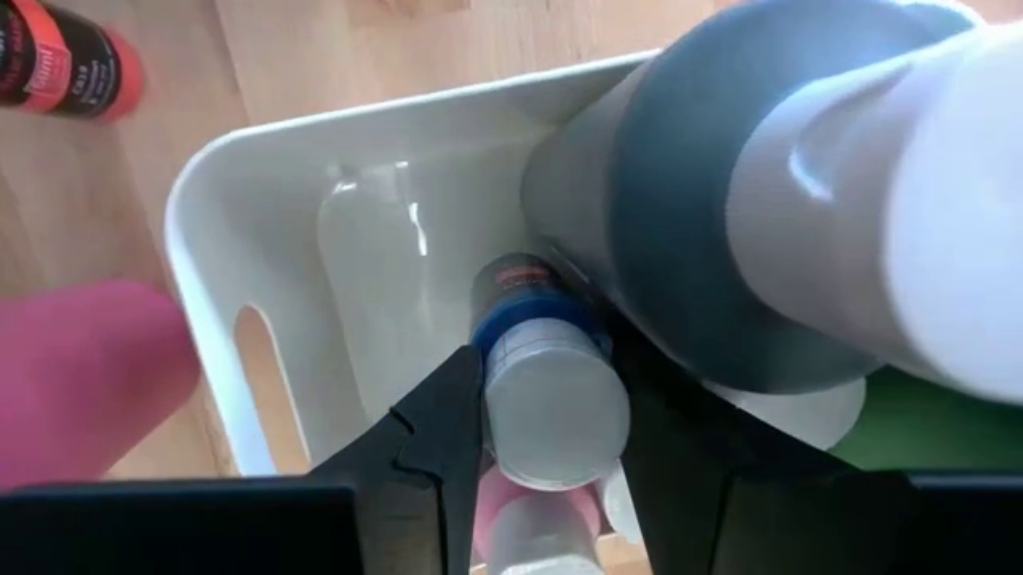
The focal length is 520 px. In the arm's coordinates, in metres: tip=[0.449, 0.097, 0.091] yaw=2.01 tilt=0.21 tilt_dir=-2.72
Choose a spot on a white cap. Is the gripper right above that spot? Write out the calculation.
White cap: pixel (555, 398)
Where the gripper would land: (559, 371)
Error right in the image ≈ -0.004 m
Error up in the image ≈ 0.002 m
Image right, in the arm's axes = (cos(yaw), sin(yaw)) = (cos(2.01), sin(2.01)) = (-0.425, 0.905)
Image up, in the arm's axes = (-sin(yaw), cos(yaw)) = (-0.905, -0.425)
Move = error right · image right + error up · image up = -0.004 · (-0.425, 0.905) + 0.002 · (-0.905, -0.425) = (0.000, -0.004) m
Goal = tip + move = (0.449, 0.097) + (0.000, -0.004) = (0.449, 0.093) m
Distance to move = √(0.000² + (-0.004)²) = 0.004 m
Lined up (within 0.02 m)? 0.004 < 0.02, so yes
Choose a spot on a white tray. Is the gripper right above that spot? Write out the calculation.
White tray: pixel (342, 210)
Where the gripper would land: (559, 371)
Error right in the image ≈ -0.072 m
Error up in the image ≈ 0.032 m
Image right, in the arm's axes = (cos(yaw), sin(yaw)) = (cos(2.01), sin(2.01)) = (-0.425, 0.905)
Image up, in the arm's axes = (-sin(yaw), cos(yaw)) = (-0.905, -0.425)
Move = error right · image right + error up · image up = -0.072 · (-0.425, 0.905) + 0.032 · (-0.905, -0.425) = (0.002, -0.079) m
Goal = tip + move = (0.449, 0.097) + (0.002, -0.079) = (0.451, 0.018) m
Distance to move = √(0.002² + (-0.079)²) = 0.079 m
Lined up (within 0.02 m)? 0.079 ≥ 0.02, so no
